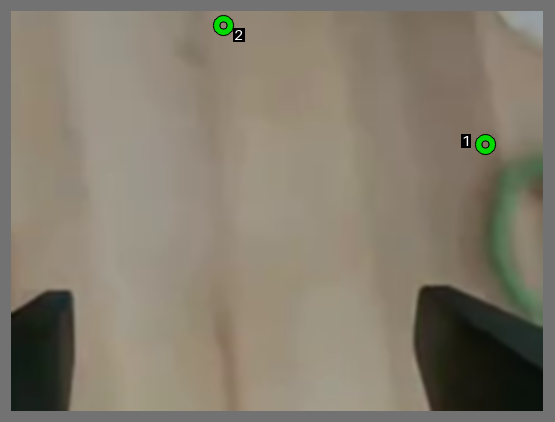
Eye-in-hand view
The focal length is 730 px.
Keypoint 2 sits 25.2 centimetres from the camera.
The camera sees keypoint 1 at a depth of 24.4 centimetres.
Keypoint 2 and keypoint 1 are 9.6 centimetres apart.
